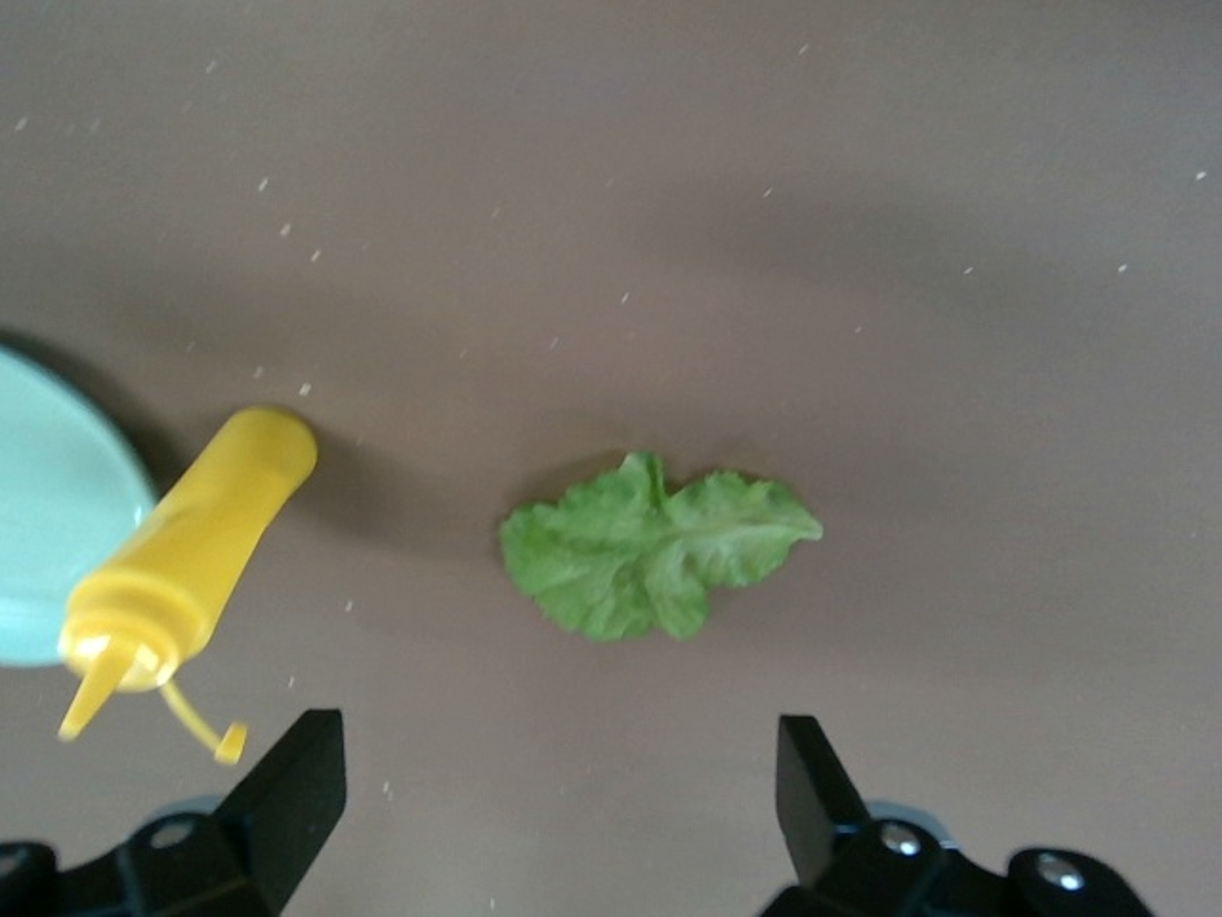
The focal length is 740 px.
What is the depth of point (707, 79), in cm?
30.2
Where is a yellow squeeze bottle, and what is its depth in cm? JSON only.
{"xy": [146, 610], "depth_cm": 24.9}
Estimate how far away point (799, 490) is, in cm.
39.6
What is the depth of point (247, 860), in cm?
11.2
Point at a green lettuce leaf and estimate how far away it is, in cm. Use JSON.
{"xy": [621, 558], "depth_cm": 40.6}
